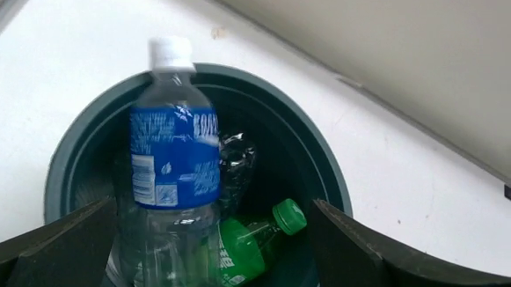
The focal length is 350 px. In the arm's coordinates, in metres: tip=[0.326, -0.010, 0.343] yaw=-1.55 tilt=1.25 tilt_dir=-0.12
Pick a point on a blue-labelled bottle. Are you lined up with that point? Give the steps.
Blue-labelled bottle: pixel (173, 121)
Where the gripper would land if lowered straight down: (152, 241)
Offset right in the image ~ -0.003 m
Offset up in the image ~ 0.072 m
Image right, in the arm's axes = (cos(yaw), sin(yaw)) = (cos(-1.55), sin(-1.55)) = (0.021, -1.000)
Image up, in the arm's axes = (-sin(yaw), cos(yaw)) = (1.000, 0.021)
Move = offset right * image right + offset up * image up = -0.003 * (0.021, -1.000) + 0.072 * (1.000, 0.021) = (0.072, 0.005) m
Goal = tip + move = (0.326, -0.010) + (0.072, 0.005) = (0.398, -0.005) m
Distance to move = sqrt(0.072**2 + 0.005**2) = 0.072 m
Lined up (within 0.02 m)? 0.072 >= 0.02, so no
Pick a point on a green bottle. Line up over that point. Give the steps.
Green bottle: pixel (251, 239)
Where the gripper would land if lowered straight down: (152, 241)
Offset right in the image ~ 0.095 m
Offset up in the image ~ 0.008 m
Image right, in the arm's axes = (cos(yaw), sin(yaw)) = (cos(-1.55), sin(-1.55)) = (0.021, -1.000)
Image up, in the arm's axes = (-sin(yaw), cos(yaw)) = (1.000, 0.021)
Move = offset right * image right + offset up * image up = 0.095 * (0.021, -1.000) + 0.008 * (1.000, 0.021) = (0.010, -0.095) m
Goal = tip + move = (0.326, -0.010) + (0.010, -0.095) = (0.336, -0.105) m
Distance to move = sqrt(0.010**2 + (-0.095)**2) = 0.096 m
Lined up already (within 0.02 m)? 0.096 >= 0.02, so no
